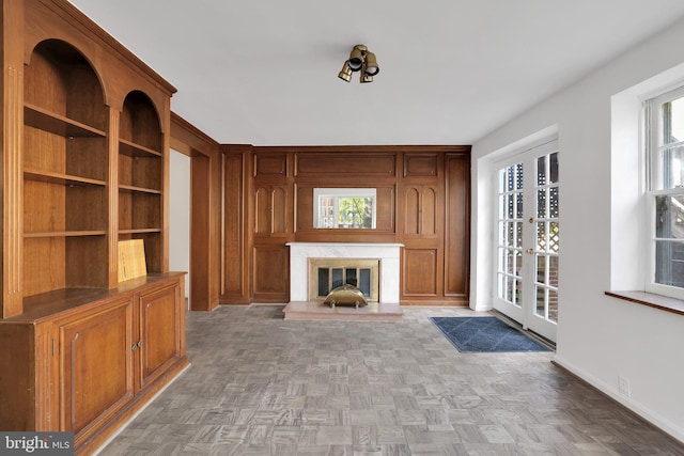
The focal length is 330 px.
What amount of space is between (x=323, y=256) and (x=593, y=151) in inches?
143

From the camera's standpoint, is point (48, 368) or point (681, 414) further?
point (681, 414)

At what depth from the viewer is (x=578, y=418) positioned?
2256 millimetres

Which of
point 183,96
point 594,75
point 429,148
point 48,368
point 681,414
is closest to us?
point 48,368

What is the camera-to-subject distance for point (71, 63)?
2.25 meters

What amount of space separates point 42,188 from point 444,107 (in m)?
3.48

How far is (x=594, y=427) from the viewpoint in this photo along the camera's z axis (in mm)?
2146

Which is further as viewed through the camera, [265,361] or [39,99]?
[265,361]

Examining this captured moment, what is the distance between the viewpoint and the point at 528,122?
3.57m

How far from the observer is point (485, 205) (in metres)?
5.03

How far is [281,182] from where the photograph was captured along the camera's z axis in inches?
214

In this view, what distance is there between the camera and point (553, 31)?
2.07 m

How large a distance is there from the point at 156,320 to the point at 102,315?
629mm

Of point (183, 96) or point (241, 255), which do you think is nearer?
point (183, 96)

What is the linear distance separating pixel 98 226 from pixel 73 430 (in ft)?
4.04

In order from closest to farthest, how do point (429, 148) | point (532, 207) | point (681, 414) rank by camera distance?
point (681, 414) → point (532, 207) → point (429, 148)

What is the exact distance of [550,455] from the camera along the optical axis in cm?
189

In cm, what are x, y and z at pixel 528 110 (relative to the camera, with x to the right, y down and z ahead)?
(204, -128, 355)

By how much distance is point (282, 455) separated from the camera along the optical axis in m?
1.88

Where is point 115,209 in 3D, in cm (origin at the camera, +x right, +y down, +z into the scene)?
(-160, -13, 230)

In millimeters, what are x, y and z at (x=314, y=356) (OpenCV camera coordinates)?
(-279, 1312, 3328)

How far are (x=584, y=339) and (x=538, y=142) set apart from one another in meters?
2.20

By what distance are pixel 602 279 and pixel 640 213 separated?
586 mm
